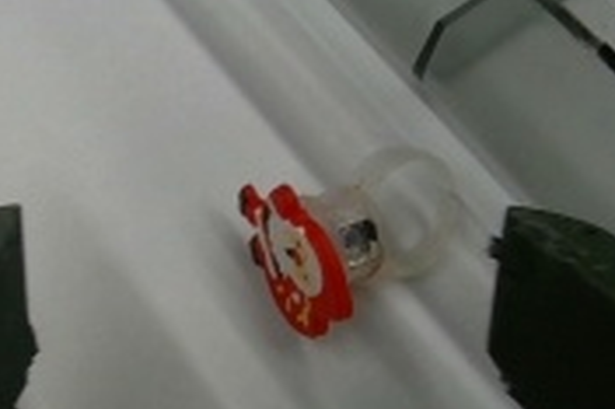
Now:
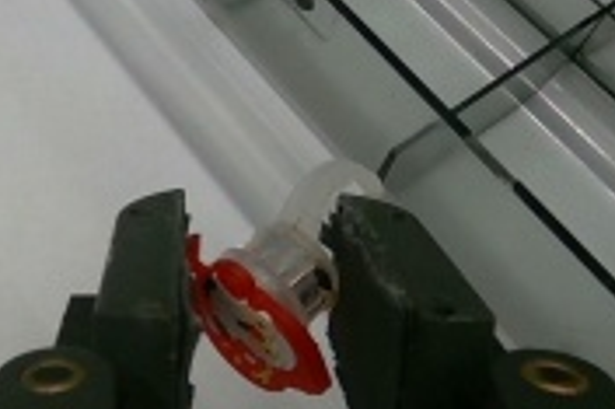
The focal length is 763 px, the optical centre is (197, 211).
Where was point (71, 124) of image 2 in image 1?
[58, 13]
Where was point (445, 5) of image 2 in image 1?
out of view
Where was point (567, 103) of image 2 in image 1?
out of view
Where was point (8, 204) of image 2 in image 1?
out of view
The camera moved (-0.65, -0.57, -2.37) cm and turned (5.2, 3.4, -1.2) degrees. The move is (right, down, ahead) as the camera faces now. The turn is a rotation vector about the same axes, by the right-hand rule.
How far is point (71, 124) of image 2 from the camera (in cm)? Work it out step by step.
In image 1: (58, 13)
Lens distortion: small
Corrected for the turn = (58, 13) rotated by (-5.2, -3.4, 1.2) degrees = (17, 80)
Shift in x = 17 - 71 = -54 px
Pixels from centre = 17 - 197 = -180 px
Depth = (focal length * move right - pixels from centre * move ahead) / shift = (763 * (-0.65) - (-180) * (-2.37)) / (-54) = (-495.95 - 426.6) / (-54) = -922.55 / (-54) = 17.1 cm
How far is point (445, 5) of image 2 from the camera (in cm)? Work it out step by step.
In image 1: out of view, so can't triangulate
Depth ≈ 18.6 cm
